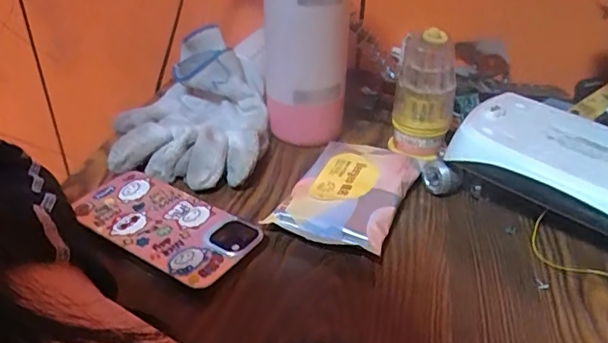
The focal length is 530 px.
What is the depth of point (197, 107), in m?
0.472
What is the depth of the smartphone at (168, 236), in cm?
39.8
